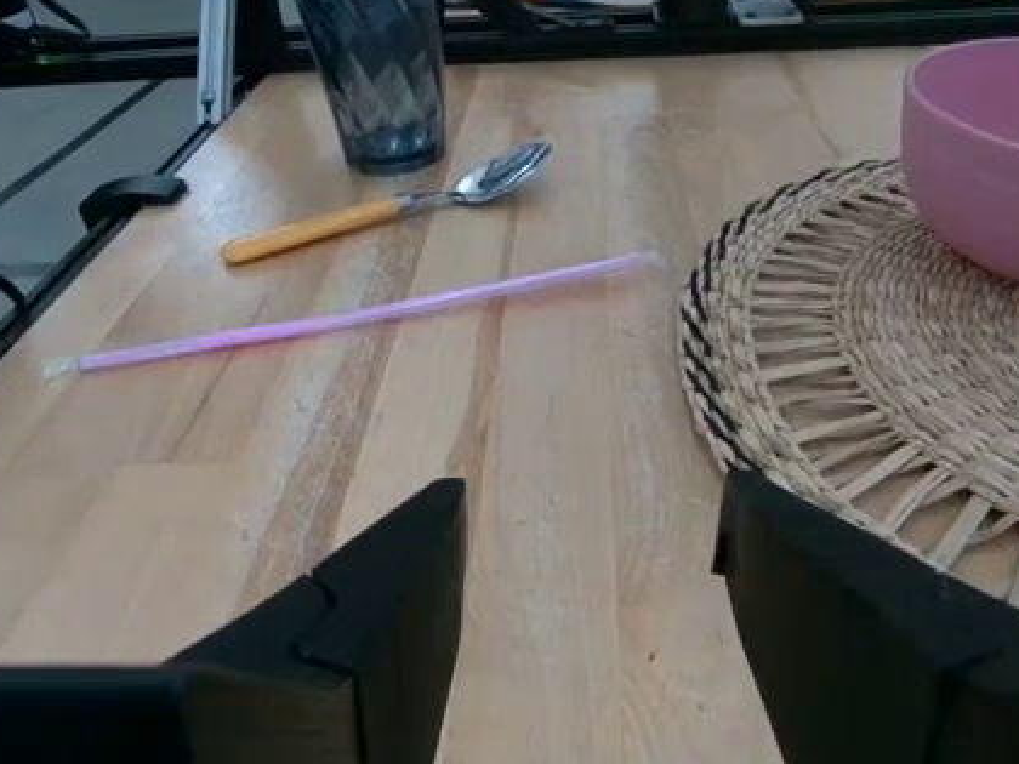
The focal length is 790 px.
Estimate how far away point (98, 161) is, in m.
2.644
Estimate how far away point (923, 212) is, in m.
0.342
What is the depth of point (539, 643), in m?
0.228
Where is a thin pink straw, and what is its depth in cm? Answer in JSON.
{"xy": [360, 314], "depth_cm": 36.5}
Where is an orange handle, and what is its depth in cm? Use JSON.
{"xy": [386, 207], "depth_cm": 43.8}
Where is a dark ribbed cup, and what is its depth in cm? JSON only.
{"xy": [367, 27], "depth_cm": 43.7}
